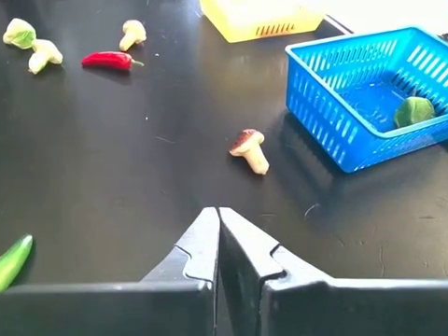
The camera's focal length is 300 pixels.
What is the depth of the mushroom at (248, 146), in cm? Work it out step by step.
Real size ~ 2.7 cm
Edges: (238, 138), (266, 159)
Size in the image = sqrt((266 - 238)**2 + (159 - 138)**2) = 35 px
Depth = focal length * real size / size in the image = 300 * 2.7 / 35 = 23.1 cm
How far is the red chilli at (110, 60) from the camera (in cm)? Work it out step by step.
Real size ~ 5.9 cm
Edges: (85, 57), (143, 64)
Size in the image = sqrt((143 - 85)**2 + (64 - 57)**2) = 58 px
Depth = focal length * real size / size in the image = 300 * 5.9 / 58 = 30.5 cm
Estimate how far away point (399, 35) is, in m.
0.29
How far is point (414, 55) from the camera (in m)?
0.29
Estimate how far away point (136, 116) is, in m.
0.27
